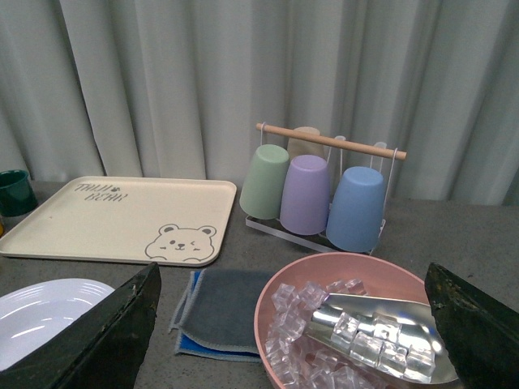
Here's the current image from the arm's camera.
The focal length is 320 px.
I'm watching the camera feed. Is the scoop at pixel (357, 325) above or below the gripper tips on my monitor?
below
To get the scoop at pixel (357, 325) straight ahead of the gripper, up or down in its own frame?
down
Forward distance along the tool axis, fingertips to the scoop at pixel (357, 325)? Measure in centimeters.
around 13.5 centimeters
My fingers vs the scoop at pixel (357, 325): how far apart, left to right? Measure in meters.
0.087 meters right
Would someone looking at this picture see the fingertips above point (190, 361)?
yes
